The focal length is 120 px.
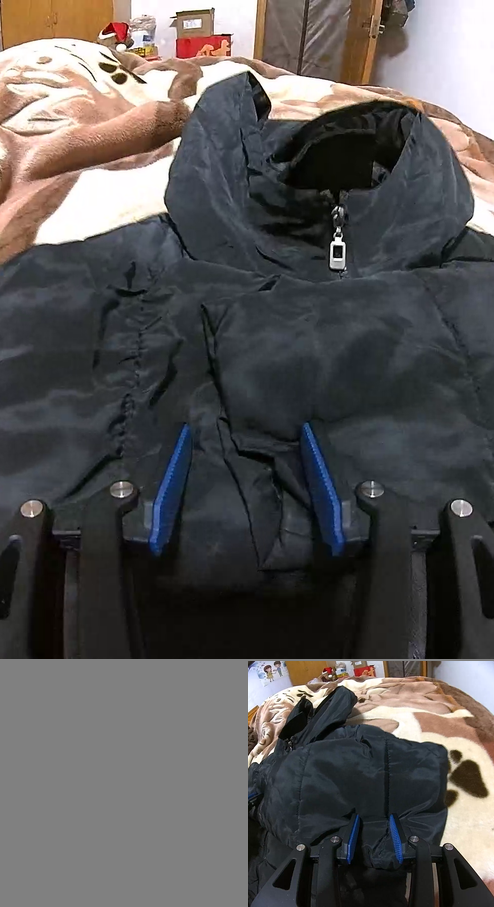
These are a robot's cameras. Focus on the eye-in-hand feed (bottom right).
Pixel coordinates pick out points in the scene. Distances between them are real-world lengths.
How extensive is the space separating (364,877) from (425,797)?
0.10m

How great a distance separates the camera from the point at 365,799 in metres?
0.12

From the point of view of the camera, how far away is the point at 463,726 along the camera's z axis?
0.19m

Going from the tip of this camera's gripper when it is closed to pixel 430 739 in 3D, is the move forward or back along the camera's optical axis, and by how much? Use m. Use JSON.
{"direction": "forward", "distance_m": 0.067}

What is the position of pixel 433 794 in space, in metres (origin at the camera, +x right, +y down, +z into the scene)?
(0.066, 0.010, 0.110)

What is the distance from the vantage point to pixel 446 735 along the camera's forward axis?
7.57 inches

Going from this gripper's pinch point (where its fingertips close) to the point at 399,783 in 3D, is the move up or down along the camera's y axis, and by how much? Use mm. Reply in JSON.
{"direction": "up", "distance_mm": 41}

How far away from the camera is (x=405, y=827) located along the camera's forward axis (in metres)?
0.08

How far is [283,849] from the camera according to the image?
109 mm

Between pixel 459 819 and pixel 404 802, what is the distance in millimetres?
89

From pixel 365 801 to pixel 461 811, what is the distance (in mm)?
131

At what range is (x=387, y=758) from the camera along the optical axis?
0.446ft

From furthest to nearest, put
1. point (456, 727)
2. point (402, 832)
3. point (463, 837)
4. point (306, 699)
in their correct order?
point (306, 699)
point (456, 727)
point (463, 837)
point (402, 832)

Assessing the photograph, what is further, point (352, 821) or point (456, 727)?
point (456, 727)

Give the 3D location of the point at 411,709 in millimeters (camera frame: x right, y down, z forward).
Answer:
(115, -217, 275)

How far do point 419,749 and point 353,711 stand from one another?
29.5 cm

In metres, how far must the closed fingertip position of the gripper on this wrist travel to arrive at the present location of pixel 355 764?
0.07

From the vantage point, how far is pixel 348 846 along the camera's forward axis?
6.7cm

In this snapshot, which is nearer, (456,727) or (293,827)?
(293,827)

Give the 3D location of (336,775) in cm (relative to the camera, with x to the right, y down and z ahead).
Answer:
(-3.8, -1.0, 12.5)

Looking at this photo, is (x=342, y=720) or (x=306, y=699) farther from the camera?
(x=306, y=699)

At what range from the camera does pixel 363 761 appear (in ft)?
0.44

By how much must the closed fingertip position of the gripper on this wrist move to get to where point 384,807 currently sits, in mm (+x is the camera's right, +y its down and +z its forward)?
(8, -17, -12)

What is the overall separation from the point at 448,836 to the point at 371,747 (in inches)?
6.14

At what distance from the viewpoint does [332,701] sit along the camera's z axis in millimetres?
205

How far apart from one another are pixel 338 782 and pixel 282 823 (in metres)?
0.10

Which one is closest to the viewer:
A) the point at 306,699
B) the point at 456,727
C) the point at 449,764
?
the point at 449,764
